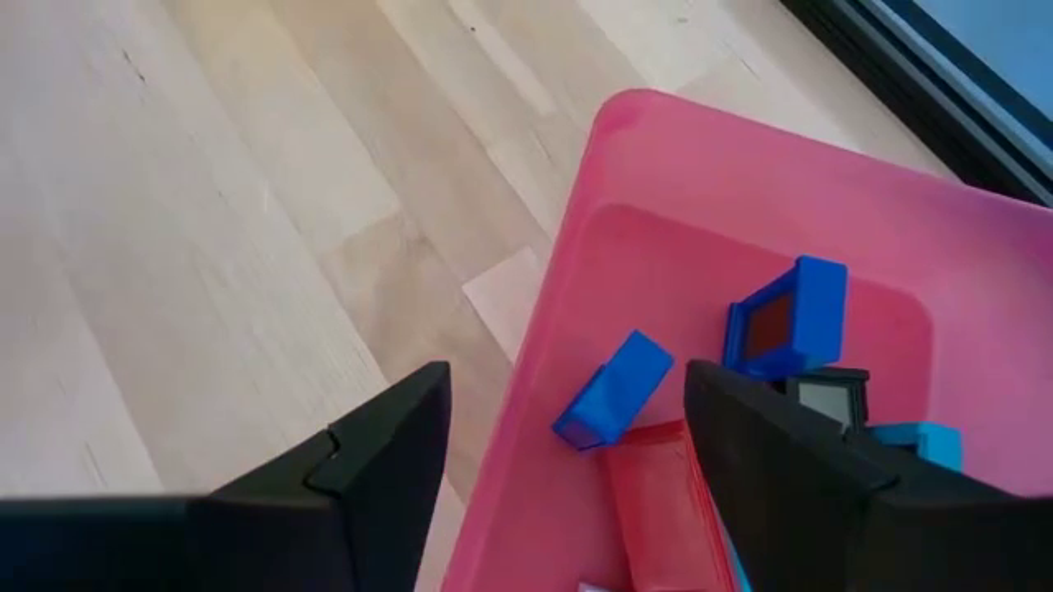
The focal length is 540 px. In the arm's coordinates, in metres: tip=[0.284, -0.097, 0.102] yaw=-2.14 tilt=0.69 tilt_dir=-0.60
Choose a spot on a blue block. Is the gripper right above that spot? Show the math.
Blue block: pixel (594, 421)
Spot straight below the gripper: (543, 432)
Gap right in the image ≈ 0.012 m
Gap up in the image ≈ -0.002 m
Image right, in the arm's axes = (cos(yaw), sin(yaw)) = (cos(-2.14), sin(-2.14)) = (-0.539, -0.842)
Image up, in the arm's axes = (-sin(yaw), cos(yaw)) = (0.842, -0.539)
Move = gap right * image right + gap up * image up = 0.012 * (-0.539, -0.842) + (-0.002) * (0.842, -0.539) = (-0.008, -0.009) m
New position = tip + move = (0.284, -0.097) + (-0.008, -0.009) = (0.276, -0.106) m
Distance to move = sqrt((-0.008)^2 + (-0.009)^2) = 0.012 m
Lined up (within 0.02 m)? 0.012 < 0.02, so yes
